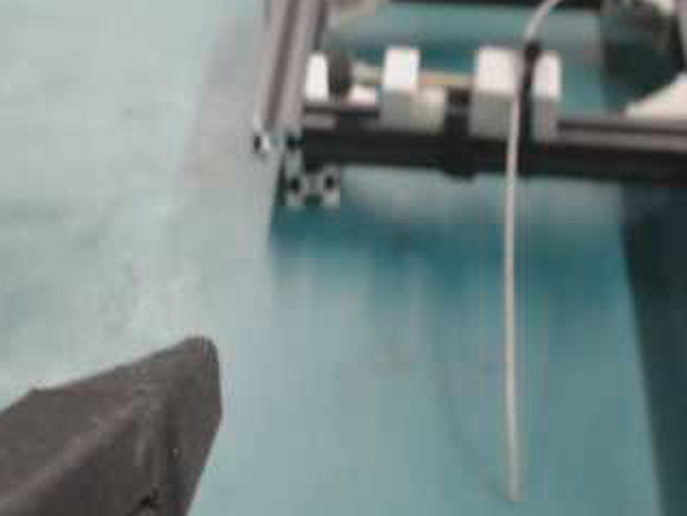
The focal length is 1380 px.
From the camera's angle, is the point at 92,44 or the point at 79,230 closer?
the point at 79,230

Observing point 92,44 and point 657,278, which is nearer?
point 657,278

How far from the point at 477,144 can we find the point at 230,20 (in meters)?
0.178

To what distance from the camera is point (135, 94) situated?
1.964 ft

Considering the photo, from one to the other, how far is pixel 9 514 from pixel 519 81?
16.94 inches

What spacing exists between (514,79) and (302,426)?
0.518 ft

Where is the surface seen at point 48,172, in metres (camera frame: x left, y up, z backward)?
(0.117, 0.034, -0.556)

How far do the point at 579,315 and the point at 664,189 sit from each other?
86 millimetres

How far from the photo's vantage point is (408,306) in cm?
49.6

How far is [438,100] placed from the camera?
0.521 meters

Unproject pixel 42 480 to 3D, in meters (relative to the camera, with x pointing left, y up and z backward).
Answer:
(0.025, -0.018, -0.113)

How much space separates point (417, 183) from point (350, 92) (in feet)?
0.153

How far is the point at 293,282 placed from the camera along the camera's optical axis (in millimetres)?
505

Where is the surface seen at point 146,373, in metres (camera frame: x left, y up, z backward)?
(0.021, -0.012, -0.149)

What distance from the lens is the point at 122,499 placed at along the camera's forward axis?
0.133 metres

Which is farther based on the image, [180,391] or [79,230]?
[79,230]

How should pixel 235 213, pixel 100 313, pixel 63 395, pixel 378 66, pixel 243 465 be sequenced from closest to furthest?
pixel 63 395, pixel 243 465, pixel 100 313, pixel 235 213, pixel 378 66

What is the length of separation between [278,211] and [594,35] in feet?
0.628

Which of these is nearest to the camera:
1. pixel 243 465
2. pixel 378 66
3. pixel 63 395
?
pixel 63 395

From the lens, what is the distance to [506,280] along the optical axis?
0.492 m

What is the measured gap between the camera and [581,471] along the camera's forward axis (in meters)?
0.435

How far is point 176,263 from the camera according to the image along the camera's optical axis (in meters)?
0.514

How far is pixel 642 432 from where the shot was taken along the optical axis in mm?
448
